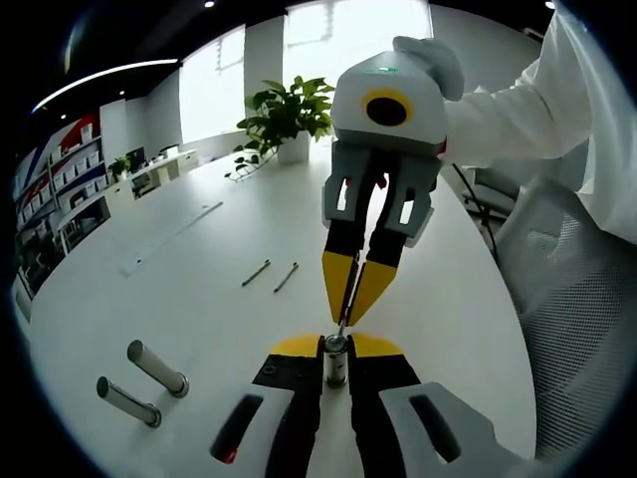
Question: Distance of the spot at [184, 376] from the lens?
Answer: Depth: 12.8 cm.

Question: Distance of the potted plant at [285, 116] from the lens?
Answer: Depth: 64.0 cm.

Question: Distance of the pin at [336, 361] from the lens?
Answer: Depth: 11.9 cm.

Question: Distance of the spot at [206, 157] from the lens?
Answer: Depth: 289.9 cm.

